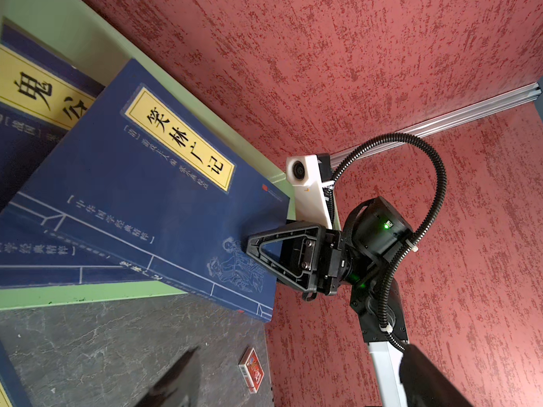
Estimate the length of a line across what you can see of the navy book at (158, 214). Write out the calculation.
Physical size ≈ 20.5 cm
Opposite edges: (66, 136), (272, 311)
Size in pixels = √((272 - 66)² + (311 - 136)²) = 270 px
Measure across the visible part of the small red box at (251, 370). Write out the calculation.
Physical size ≈ 9.8 cm
Opposite edges: (244, 354), (259, 387)
Size in pixels = √((259 - 244)² + (387 - 354)²) = 36 px
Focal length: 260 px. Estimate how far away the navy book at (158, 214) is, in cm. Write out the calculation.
Distance from the camera = focal length · physical size / size in pixels = 260 · 20.5 / 270 = 19.7 cm
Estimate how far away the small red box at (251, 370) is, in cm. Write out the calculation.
Distance from the camera = focal length · physical size / size in pixels = 260 · 9.8 / 36 = 70.8 cm
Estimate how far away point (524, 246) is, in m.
0.713
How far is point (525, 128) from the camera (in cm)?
76.1
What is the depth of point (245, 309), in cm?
23.8
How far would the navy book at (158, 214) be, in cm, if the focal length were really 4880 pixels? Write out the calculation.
Distance from the camera = focal length · physical size / size in pixels = 4880 · 20.5 / 270 = 370.5 cm
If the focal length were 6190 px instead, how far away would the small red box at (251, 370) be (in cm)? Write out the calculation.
Distance from the camera = focal length · physical size / size in pixels = 6190 · 9.8 / 36 = 1685.1 cm
